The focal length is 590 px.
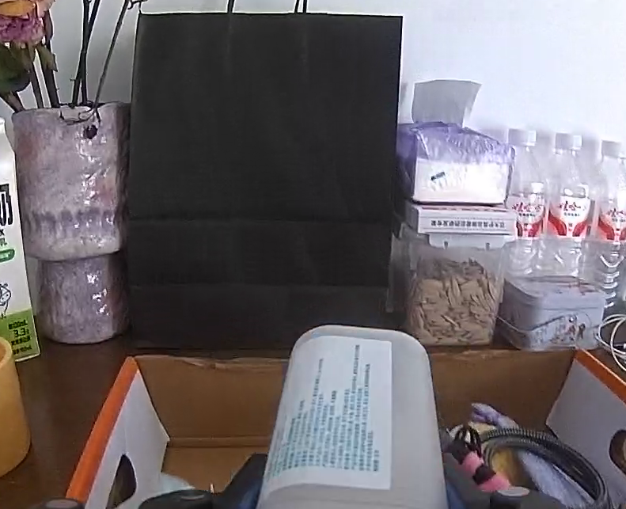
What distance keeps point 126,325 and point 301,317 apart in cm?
18.7

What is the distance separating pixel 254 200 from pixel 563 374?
1.021 feet

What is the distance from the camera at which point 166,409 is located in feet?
1.270

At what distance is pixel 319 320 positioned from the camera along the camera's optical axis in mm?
573

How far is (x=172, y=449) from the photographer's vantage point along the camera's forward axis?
0.386 metres

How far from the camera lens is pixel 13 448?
35.4cm

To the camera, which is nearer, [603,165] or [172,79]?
[172,79]

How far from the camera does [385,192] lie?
0.545 metres

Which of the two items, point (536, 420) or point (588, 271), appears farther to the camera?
point (588, 271)

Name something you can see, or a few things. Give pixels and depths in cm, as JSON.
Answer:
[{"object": "black paper bag", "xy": [267, 174], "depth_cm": 54.4}, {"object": "open cardboard box", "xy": [232, 422], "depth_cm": 39.3}, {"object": "translucent plastic container", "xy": [354, 475], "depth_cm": 10.3}]

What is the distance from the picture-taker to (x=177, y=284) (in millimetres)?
562

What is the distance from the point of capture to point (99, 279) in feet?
1.857

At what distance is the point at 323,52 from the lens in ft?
1.714

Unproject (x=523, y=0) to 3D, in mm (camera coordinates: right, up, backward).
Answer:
(238, 303, -615)

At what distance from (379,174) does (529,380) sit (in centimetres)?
23.4

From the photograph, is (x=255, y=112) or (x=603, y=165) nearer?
(x=255, y=112)

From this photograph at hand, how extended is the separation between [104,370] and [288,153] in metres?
0.260

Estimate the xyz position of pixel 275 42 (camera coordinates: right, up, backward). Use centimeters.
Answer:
(-3.7, 19.7, -52.4)
